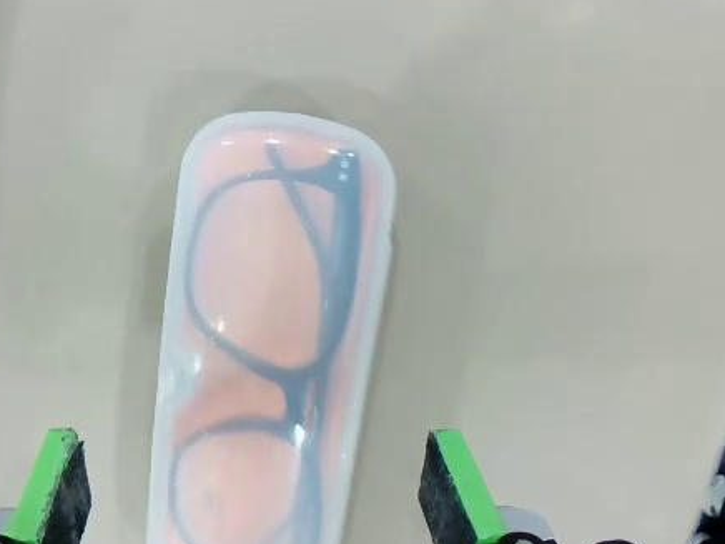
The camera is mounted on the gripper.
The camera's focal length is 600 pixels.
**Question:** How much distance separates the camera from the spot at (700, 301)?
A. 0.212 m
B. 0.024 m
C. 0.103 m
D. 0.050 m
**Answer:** A. 0.212 m

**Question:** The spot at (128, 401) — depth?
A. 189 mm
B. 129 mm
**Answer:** A. 189 mm

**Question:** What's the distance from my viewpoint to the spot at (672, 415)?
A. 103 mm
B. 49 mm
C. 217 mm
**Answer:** C. 217 mm

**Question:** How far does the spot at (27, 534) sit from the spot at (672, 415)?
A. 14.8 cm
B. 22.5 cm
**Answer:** B. 22.5 cm

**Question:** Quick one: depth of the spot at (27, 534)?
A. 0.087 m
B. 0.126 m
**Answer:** A. 0.087 m

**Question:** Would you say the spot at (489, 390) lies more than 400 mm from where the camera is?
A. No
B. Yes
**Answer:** A. No

